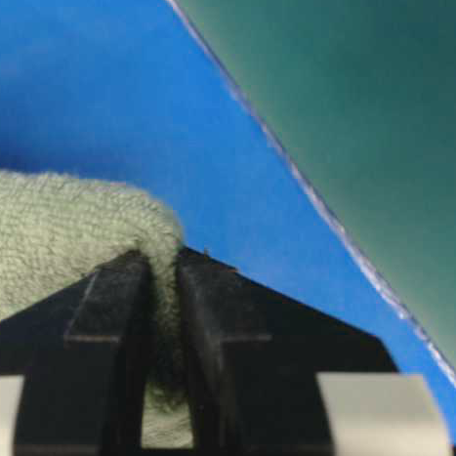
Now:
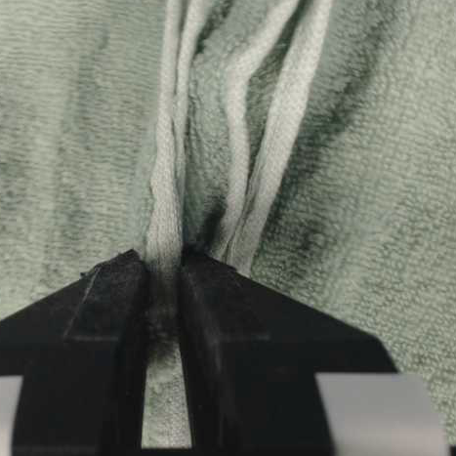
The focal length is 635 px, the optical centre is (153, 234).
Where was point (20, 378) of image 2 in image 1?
on the gripper
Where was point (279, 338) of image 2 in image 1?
on the gripper
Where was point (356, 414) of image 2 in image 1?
on the gripper
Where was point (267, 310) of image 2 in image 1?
on the gripper
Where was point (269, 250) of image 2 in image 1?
out of view
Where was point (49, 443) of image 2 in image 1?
on the gripper
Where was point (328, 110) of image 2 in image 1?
out of view
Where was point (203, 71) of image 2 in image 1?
out of view
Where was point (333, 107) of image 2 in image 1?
out of view
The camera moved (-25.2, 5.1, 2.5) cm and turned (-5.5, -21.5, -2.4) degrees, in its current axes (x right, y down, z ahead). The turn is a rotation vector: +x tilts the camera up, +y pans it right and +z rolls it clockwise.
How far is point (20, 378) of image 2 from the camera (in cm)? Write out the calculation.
In image 1: it moves with the camera, so can't triangulate
Estimated depth ≈ 7.9 cm
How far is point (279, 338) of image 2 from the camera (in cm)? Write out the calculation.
In image 1: it moves with the camera, so can't triangulate
Estimated depth ≈ 9.0 cm
